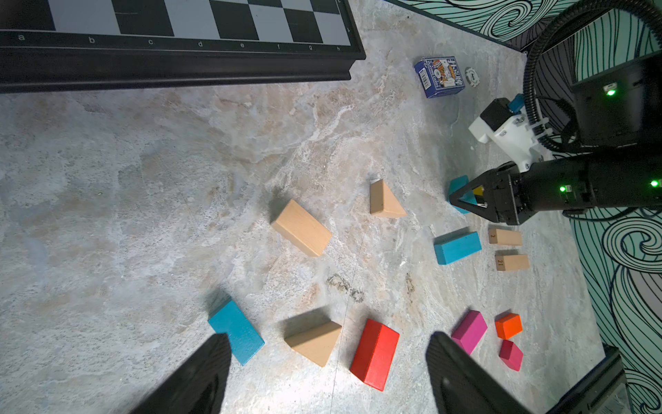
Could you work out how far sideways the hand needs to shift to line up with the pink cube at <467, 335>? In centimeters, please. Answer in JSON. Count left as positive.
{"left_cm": -20.4}
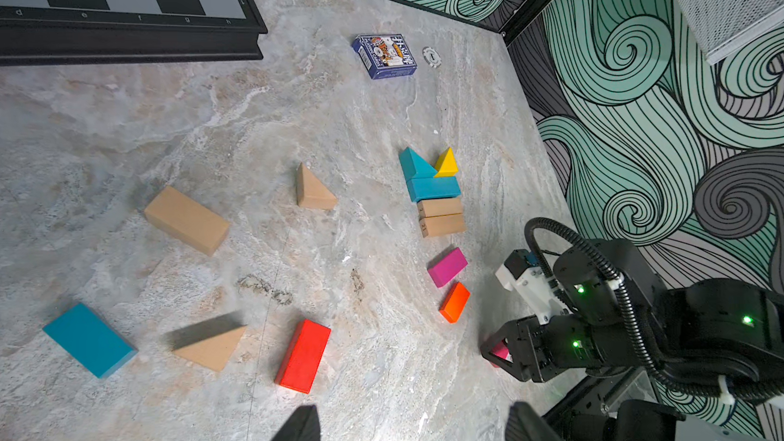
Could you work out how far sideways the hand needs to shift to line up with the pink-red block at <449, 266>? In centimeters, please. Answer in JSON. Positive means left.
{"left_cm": -5.5}
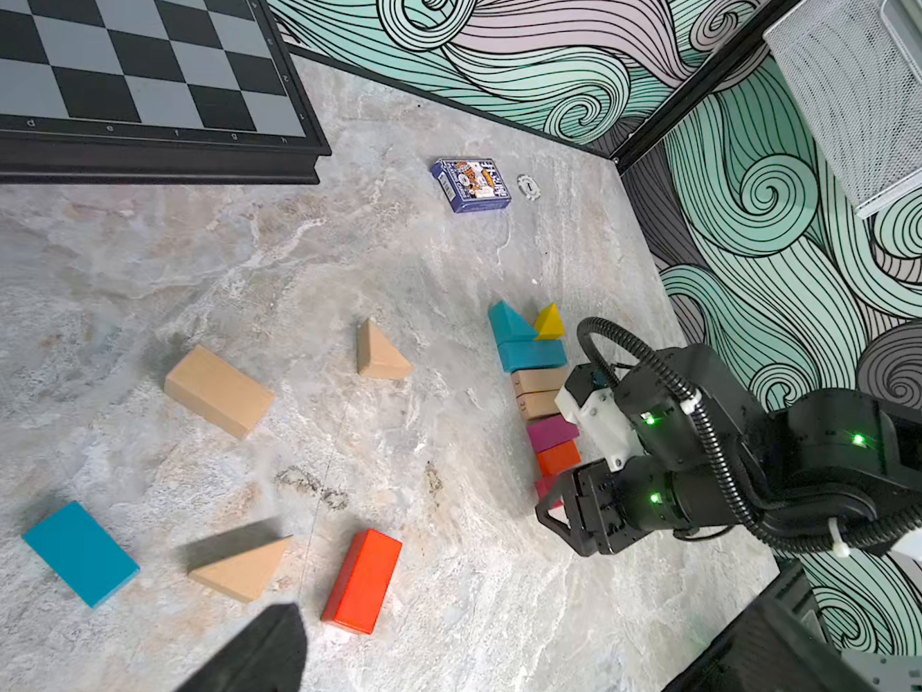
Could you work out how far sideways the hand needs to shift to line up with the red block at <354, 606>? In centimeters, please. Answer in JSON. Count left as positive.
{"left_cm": 11.0}
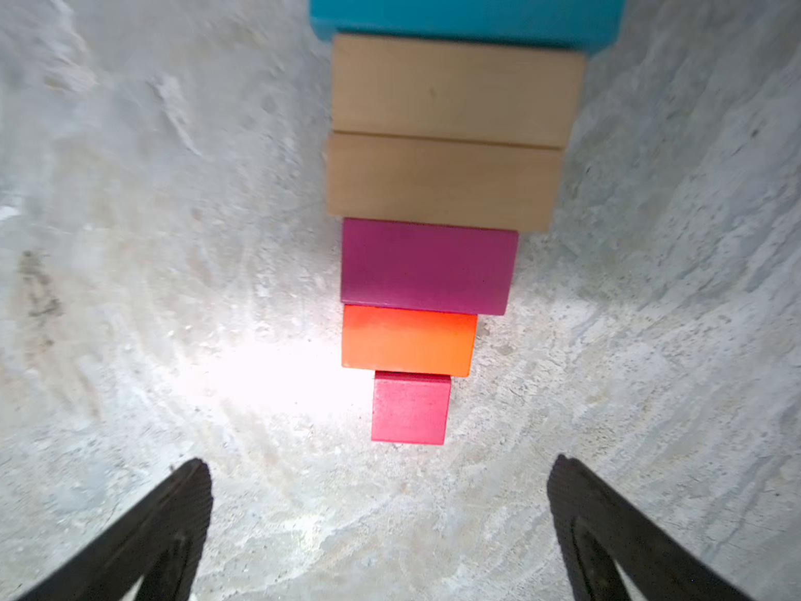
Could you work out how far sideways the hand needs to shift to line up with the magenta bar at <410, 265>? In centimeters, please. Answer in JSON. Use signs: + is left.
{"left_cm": -1.1}
